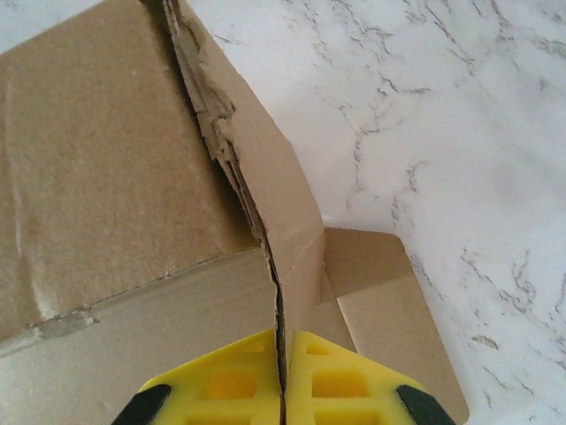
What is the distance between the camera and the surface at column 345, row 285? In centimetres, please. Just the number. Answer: 20.4
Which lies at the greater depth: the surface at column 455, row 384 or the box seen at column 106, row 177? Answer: surface at column 455, row 384
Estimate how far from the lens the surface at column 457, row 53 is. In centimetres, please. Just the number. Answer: 19.8
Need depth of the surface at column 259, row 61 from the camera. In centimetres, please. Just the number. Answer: 21.6
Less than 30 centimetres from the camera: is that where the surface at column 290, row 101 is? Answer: yes
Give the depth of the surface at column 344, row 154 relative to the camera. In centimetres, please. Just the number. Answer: 20.9
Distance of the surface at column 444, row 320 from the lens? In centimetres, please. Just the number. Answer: 20.1
